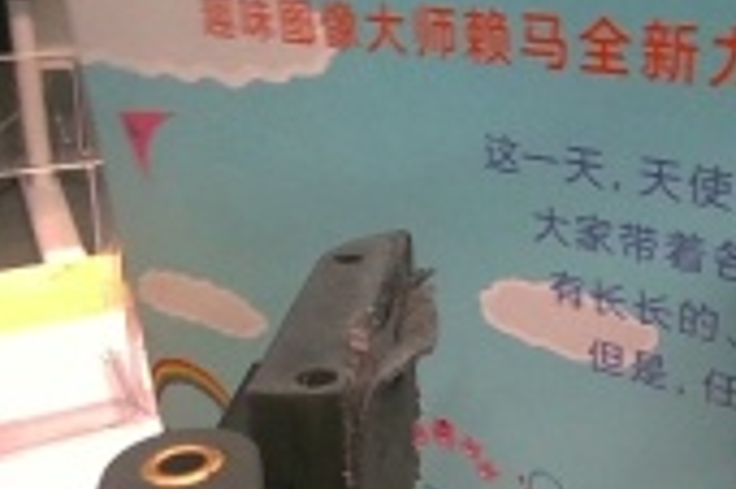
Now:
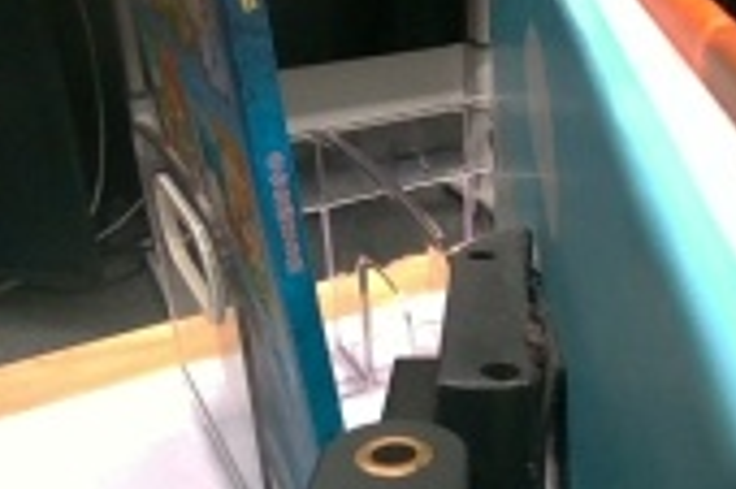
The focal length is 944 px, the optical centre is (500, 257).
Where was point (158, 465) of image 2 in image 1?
out of view
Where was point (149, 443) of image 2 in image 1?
out of view
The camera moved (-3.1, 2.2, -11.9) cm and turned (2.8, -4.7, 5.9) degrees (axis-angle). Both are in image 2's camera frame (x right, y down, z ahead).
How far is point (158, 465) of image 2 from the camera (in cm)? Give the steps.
Same point in image 1: out of view, so can't triangulate
Depth ≈ 41.5 cm
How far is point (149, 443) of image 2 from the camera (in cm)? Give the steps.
Same point in image 1: out of view, so can't triangulate
Depth ≈ 42.9 cm
